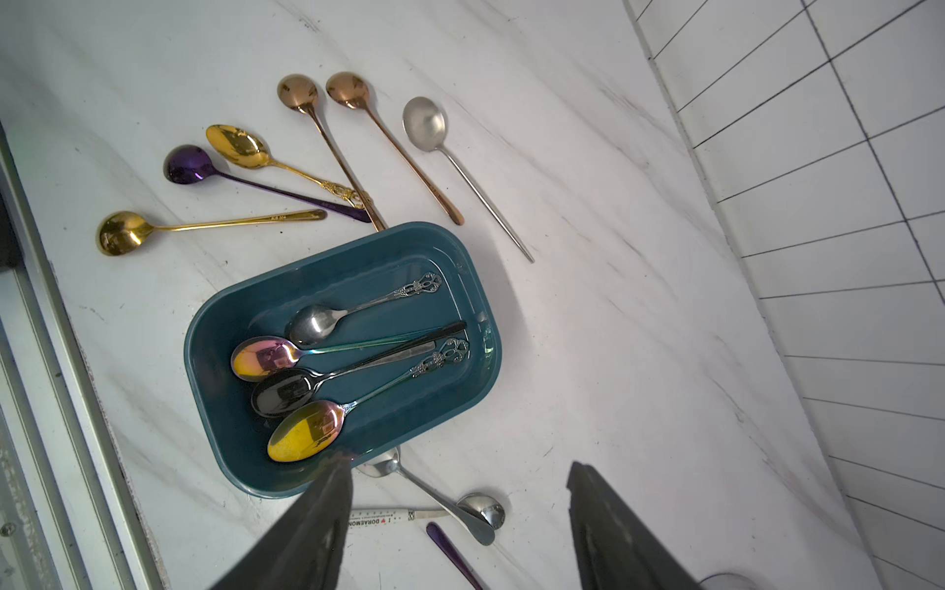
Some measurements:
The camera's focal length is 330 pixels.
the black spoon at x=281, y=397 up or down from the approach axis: Down
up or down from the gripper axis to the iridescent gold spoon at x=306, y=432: Down
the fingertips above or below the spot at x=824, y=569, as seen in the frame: Above
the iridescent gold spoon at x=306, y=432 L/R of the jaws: Left
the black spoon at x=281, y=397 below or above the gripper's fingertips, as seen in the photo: Above
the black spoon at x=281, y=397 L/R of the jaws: Left
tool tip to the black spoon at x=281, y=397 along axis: 16.9 centimetres
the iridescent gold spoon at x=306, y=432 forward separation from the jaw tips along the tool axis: 15.2 centimetres
